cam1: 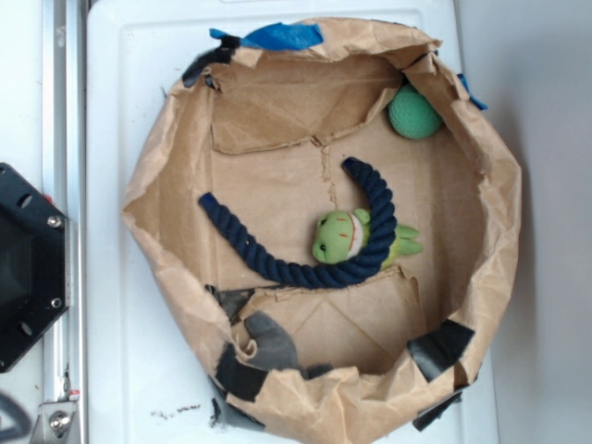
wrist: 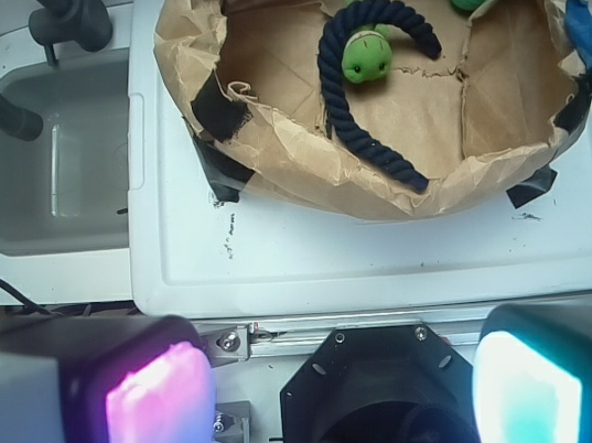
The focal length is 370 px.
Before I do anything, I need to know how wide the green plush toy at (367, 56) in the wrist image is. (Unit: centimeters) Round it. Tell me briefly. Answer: About 4 centimeters across.
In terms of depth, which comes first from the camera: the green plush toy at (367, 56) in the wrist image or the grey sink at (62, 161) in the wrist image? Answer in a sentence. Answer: Pretty sure it's the green plush toy.
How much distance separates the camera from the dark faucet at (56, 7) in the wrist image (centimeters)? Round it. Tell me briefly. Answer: About 28 centimeters from the camera.
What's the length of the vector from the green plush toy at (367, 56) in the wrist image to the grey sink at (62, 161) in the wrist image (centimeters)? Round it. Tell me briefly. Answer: approx 35 centimeters
